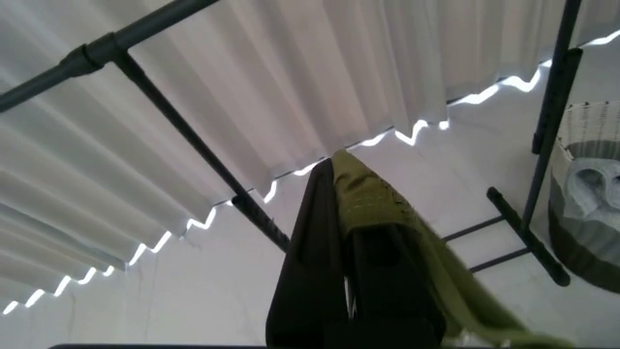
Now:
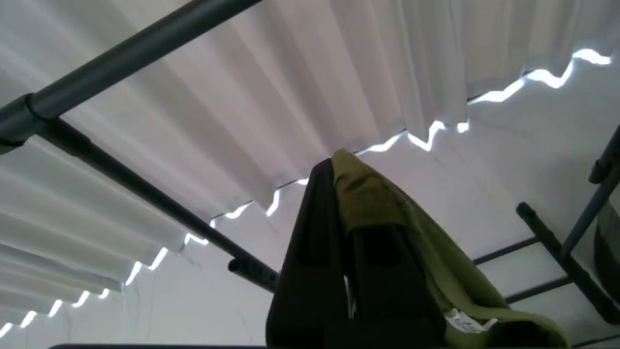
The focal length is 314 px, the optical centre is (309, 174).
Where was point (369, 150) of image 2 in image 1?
[360, 145]
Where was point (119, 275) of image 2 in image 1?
[124, 255]
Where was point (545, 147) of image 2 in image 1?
[514, 142]
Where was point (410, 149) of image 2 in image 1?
[396, 144]
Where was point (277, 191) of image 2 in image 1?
[275, 181]
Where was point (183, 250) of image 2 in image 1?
[185, 234]
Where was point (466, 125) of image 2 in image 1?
[446, 123]
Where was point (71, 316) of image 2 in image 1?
[76, 294]
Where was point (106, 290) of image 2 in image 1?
[110, 267]
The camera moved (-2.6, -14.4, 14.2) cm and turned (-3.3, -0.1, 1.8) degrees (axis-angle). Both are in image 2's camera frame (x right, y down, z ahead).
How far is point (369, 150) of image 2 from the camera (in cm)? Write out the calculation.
Match in image 1: (360, 145)
Lens distortion: small
Corrected for the turn = (360, 145) rotated by (3.3, 0.1, -1.8) degrees = (360, 125)
Shift in y = 125 − 150 = -25 px
Pixels from centre = 125 − 174 = -49 px
Depth = (focal length × move down − pixels from centre × move ahead) / shift = (314 × (-14.4) − (-49) × 14.2) / (-25) = (-4521.6 − (-695.8)) / (-25) = -3825.8 / (-25) = 153.0 cm
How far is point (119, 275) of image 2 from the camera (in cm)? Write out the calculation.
Match in image 1: (124, 255)
Lens distortion: small
Corrected for the turn = (124, 255) rotated by (3.3, 0.1, -1.8) degrees = (130, 242)
Shift in y = 242 − 275 = -33 px
Pixels from centre = 242 − 174 = 68 px
Depth = (focal length × move down − pixels from centre × move ahead) / shift = (314 × (-14.4) − 68 × 14.2) / (-33) = (-4521.6 − 965.6) / (-33) = -5487.2 / (-33) = 166.3 cm
